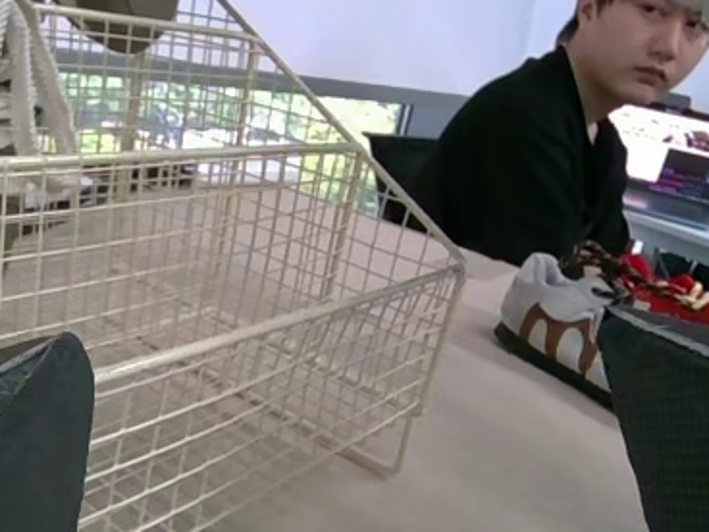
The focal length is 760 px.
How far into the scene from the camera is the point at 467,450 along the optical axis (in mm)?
392

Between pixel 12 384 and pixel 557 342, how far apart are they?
19.08 inches

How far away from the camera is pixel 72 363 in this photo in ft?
0.28

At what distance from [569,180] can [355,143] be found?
2.565ft

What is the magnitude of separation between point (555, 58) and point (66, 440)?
1121 mm

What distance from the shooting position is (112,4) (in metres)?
0.29

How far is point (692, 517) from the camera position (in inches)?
3.25

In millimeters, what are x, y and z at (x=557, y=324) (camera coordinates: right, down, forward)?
(134, 39, 526)

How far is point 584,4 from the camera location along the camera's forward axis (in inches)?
42.89

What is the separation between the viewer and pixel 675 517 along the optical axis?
8.6 centimetres

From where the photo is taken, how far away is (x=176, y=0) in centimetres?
31.7

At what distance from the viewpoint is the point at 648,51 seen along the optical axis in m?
1.05

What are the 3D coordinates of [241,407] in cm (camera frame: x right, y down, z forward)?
(-5.6, 7.0, 38.1)

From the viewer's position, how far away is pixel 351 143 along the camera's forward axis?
1.106 feet

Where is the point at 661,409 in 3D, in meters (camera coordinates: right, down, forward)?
(0.034, 0.016, 0.088)
